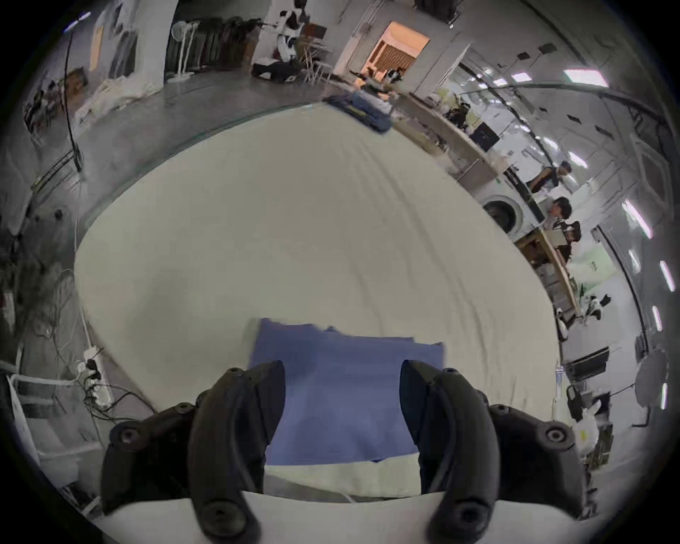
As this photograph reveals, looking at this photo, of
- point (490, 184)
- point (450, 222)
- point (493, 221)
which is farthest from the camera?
point (490, 184)

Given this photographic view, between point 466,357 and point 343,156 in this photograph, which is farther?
point 343,156

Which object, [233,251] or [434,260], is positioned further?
[434,260]

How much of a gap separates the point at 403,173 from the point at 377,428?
0.602 meters

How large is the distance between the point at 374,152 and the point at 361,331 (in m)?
0.507

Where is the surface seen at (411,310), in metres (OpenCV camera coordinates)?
(0.115, 0.061, 0.309)

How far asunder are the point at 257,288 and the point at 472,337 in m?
0.414

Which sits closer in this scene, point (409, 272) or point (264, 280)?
point (264, 280)

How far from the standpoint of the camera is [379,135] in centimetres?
62.6

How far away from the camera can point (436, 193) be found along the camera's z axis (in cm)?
58.6

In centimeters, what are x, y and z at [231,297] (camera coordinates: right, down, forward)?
(-12.3, 2.8, 20.5)

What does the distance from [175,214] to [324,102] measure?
700 millimetres

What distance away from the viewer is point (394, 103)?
112.7 centimetres

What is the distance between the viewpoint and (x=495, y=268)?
57.0cm

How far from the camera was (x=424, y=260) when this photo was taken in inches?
14.98

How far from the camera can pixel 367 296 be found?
0.930 feet

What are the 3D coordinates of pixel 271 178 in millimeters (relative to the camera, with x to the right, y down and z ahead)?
(-116, -160, 305)

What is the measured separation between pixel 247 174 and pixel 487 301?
619 millimetres

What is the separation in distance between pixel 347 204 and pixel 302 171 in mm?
107

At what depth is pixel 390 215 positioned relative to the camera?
39.5 cm

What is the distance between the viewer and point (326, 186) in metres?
0.353

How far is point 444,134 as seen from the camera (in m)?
1.073

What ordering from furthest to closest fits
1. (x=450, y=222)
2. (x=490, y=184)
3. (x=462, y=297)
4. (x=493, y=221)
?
(x=490, y=184)
(x=493, y=221)
(x=450, y=222)
(x=462, y=297)
